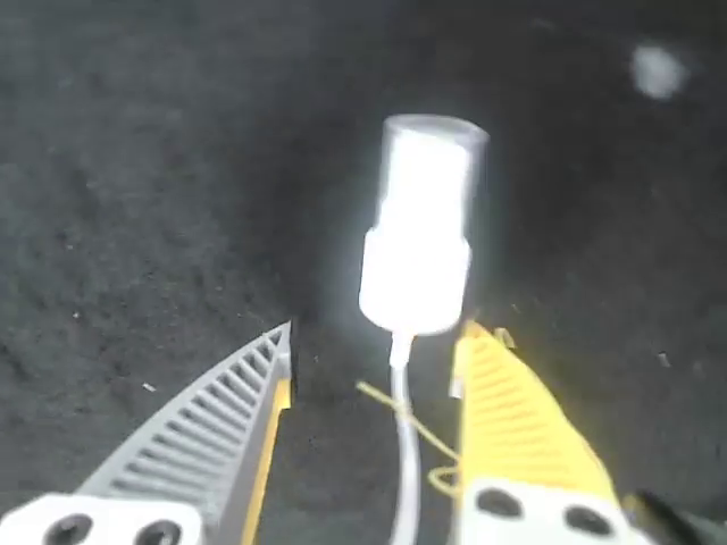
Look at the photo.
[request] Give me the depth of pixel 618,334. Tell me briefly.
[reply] About 14.3 cm from the camera.
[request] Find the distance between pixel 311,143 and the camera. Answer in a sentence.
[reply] It's 10.8 cm away.
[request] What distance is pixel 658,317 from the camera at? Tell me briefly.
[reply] About 14.1 cm.
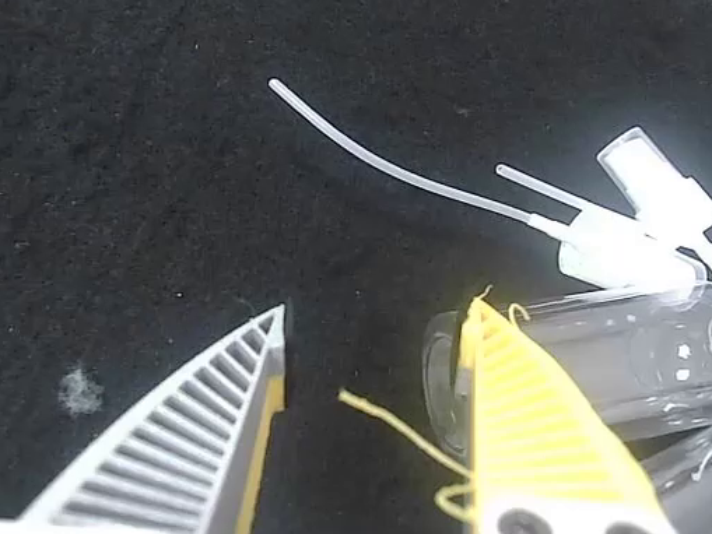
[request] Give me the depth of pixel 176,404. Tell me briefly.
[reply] About 10.5 cm from the camera.
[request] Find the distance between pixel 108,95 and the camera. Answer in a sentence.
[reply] It's 20.3 cm away.
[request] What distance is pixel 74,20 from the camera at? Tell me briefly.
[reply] About 21.1 cm.
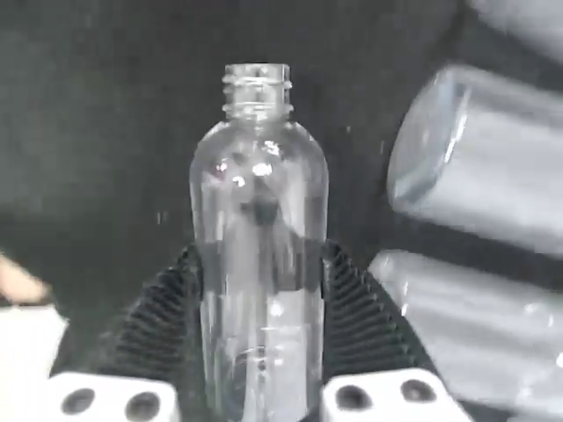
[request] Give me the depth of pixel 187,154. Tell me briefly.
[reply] About 14.0 cm from the camera.
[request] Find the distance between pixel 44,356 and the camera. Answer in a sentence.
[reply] It's 16.7 cm away.
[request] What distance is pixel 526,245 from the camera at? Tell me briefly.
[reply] About 14.6 cm.
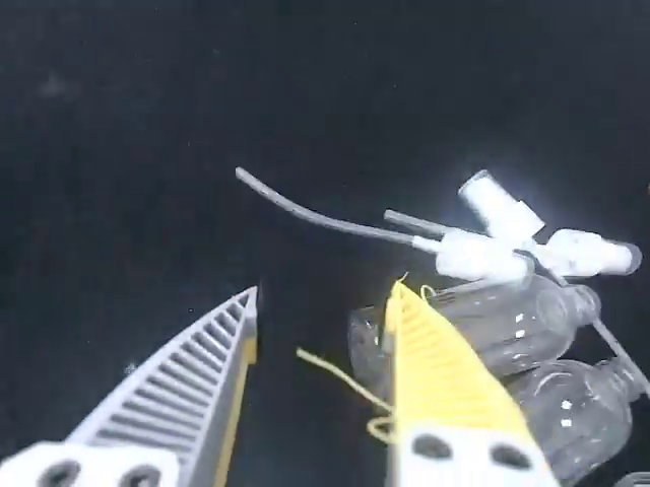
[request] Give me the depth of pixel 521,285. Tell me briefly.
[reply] About 21.6 cm from the camera.
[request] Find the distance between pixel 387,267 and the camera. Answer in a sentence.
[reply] It's 23.4 cm away.
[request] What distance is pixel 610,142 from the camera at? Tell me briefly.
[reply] About 28.4 cm.
